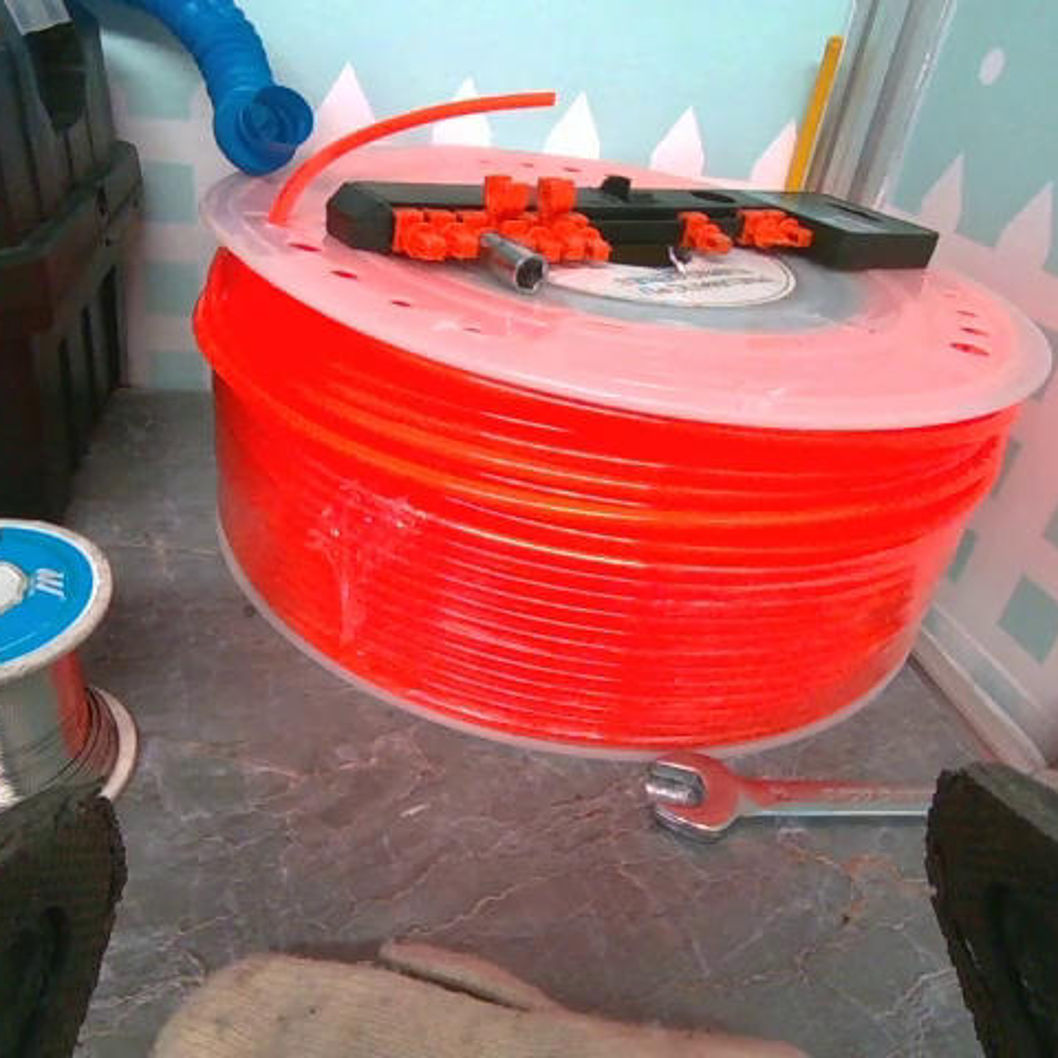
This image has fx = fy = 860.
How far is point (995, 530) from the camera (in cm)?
39.5
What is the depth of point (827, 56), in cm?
44.6
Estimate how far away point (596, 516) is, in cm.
21.8
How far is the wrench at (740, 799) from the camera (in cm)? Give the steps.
True size ≈ 7.1 cm
Edge pixels: (644, 787), (875, 817)
Size in pixels = √((875 - 644)² + (817 - 787)²) = 233 px
Distance from the camera = focal length · true size / size in pixels = 860 · 7.1 / 233 = 26.2 cm
